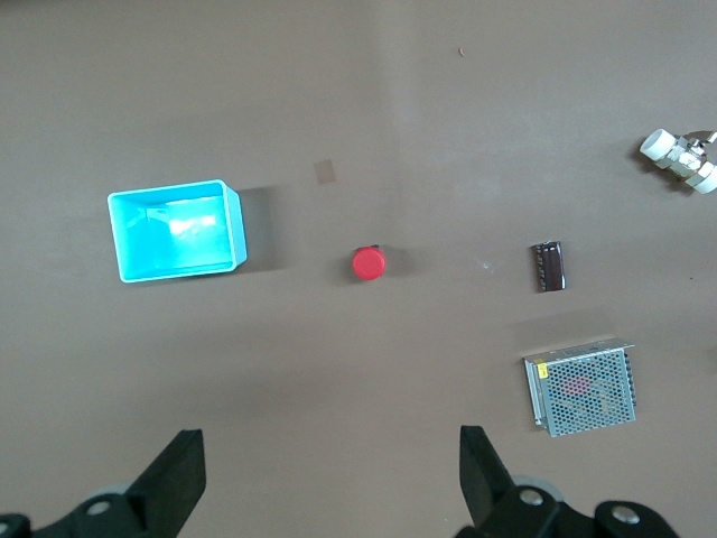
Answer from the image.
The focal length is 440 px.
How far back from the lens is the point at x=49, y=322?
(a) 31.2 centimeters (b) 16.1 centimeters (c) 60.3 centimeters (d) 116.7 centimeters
(c)
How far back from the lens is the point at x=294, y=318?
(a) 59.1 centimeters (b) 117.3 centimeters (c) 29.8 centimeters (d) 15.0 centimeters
(a)
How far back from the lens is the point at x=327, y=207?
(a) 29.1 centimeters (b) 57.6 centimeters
(b)
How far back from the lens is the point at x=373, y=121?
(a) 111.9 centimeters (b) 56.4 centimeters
(b)
